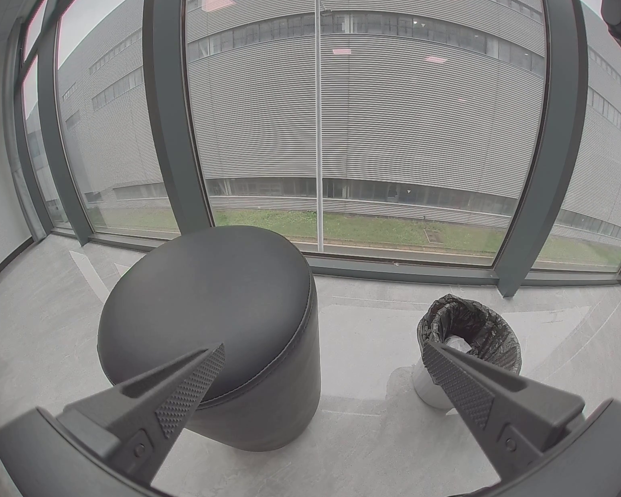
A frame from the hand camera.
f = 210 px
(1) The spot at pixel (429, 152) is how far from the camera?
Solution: The spot at pixel (429, 152) sits about 61.4 centimeters away.
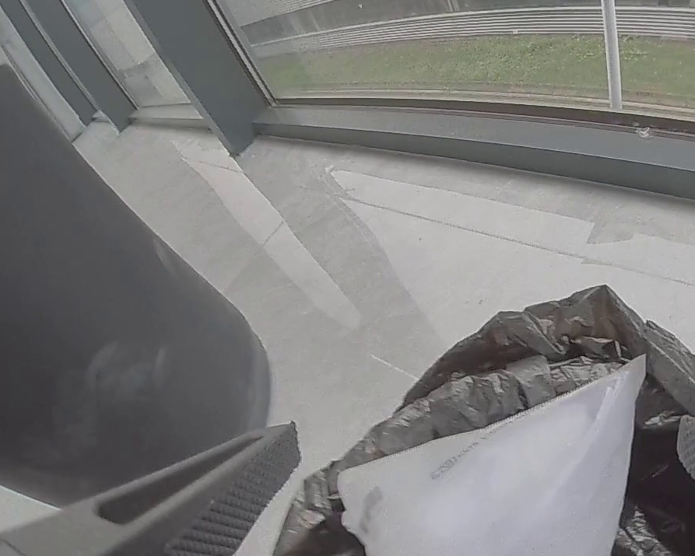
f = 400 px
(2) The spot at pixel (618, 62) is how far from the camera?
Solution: The spot at pixel (618, 62) sits about 35.6 centimeters away.
